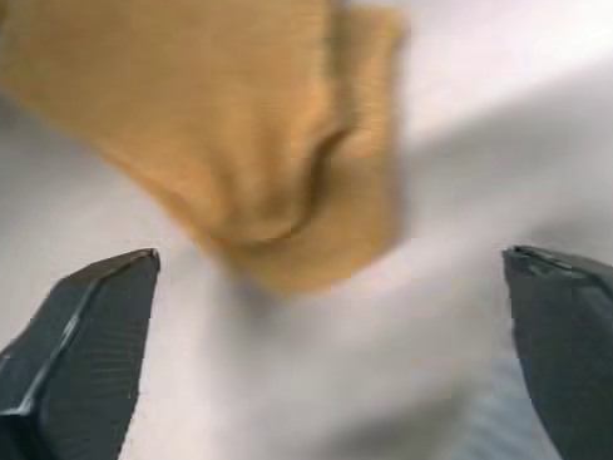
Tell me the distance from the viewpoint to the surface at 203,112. It's 11.8 cm away.
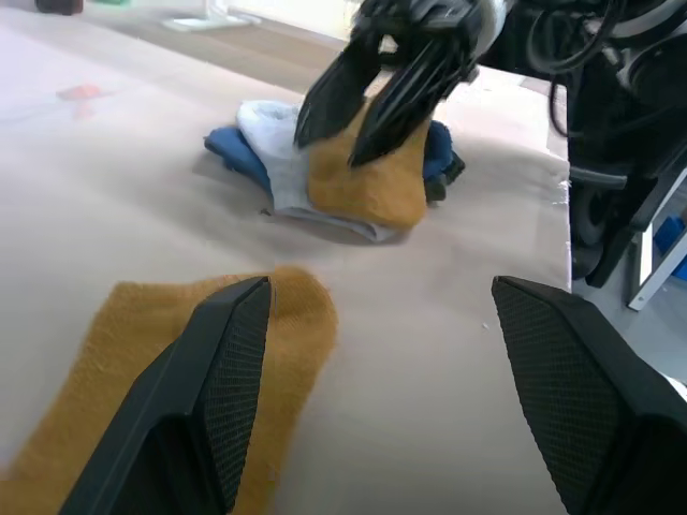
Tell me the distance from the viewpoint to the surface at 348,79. It's 22.8 cm away.
